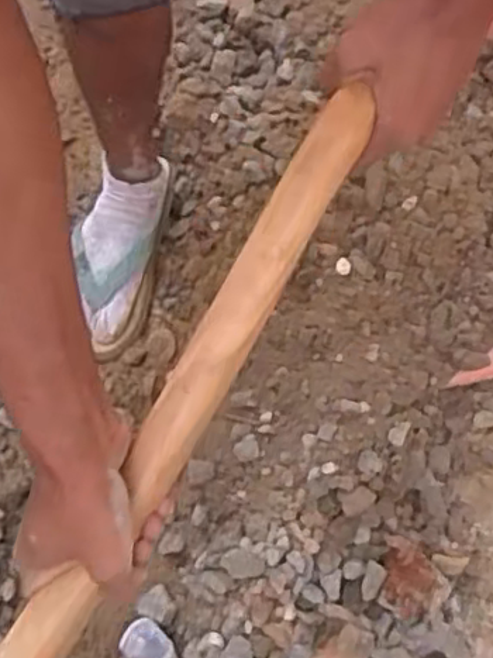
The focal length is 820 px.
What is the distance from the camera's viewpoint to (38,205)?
0.39 metres

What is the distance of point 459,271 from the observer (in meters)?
0.92

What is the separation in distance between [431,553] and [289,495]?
17.1 cm

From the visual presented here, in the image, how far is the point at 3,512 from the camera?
0.85m

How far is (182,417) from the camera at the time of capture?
1.638 feet

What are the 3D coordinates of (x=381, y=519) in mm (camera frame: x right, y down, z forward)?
(140, 198, 839)

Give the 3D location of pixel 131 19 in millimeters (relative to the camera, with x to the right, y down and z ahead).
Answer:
(-92, -252, 693)

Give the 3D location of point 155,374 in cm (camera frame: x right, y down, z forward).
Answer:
(-9.6, 5.0, 90.0)

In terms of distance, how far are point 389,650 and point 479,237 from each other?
0.46 meters

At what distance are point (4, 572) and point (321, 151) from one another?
563mm

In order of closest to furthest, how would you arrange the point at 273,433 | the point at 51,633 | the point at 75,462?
the point at 75,462 < the point at 51,633 < the point at 273,433

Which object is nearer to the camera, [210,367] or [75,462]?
[75,462]

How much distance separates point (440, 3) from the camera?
0.47 metres

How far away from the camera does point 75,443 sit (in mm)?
434

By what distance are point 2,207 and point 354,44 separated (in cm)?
23.4

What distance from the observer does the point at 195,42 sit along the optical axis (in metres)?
1.05

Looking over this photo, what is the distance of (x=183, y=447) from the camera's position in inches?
19.88

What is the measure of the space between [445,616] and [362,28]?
0.62 metres

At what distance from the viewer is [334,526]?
81.0 cm

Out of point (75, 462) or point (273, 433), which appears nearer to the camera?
point (75, 462)

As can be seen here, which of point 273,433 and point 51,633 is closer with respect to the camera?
point 51,633

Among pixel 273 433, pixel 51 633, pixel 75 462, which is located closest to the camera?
pixel 75 462

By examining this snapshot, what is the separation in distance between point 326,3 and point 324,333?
0.46 m
